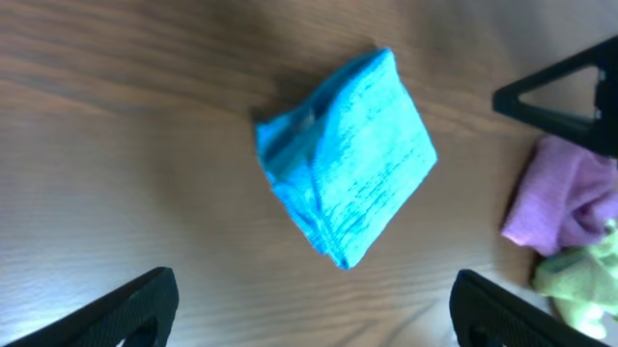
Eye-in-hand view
The cloth at [346, 152] is how far from the camera? -> The cloth at [346, 152] is at a depth of 23.2 centimeters.
In order to align with the cloth at [346, 152], should the arm translate left or right? -> The side of the gripper that the cloth at [346, 152] is on is the right.
